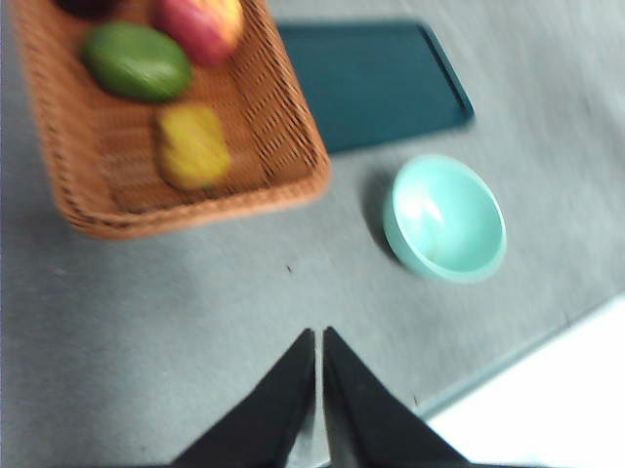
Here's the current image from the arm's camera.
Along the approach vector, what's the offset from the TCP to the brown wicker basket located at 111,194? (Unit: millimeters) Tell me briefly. Approximately 224 millimetres.
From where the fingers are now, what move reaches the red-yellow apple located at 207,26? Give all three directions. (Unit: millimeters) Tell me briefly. I'd say 92 millimetres left, 103 millimetres up and 292 millimetres forward.
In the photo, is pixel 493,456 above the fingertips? No.
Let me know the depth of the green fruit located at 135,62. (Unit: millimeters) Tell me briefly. It's about 334 millimetres away.
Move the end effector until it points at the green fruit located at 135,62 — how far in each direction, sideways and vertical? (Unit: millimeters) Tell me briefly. Slide 139 millimetres left and 75 millimetres up.
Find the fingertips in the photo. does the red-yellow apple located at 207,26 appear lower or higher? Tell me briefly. In the photo, the red-yellow apple located at 207,26 appears higher than the fingertips.
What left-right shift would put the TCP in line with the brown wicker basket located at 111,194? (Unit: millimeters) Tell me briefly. My estimate is 160 millimetres left.
